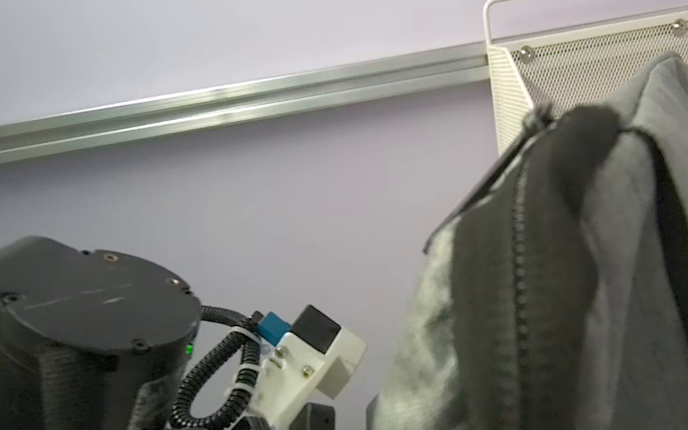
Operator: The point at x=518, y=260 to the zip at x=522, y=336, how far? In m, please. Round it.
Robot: 0.01 meters
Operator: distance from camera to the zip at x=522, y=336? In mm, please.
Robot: 59 millimeters
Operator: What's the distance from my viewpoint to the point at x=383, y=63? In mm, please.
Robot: 450 millimeters
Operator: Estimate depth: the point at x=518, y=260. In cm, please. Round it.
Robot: 6 centimeters
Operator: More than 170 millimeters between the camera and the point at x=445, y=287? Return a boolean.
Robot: false
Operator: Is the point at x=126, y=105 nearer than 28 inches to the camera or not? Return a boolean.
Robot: true
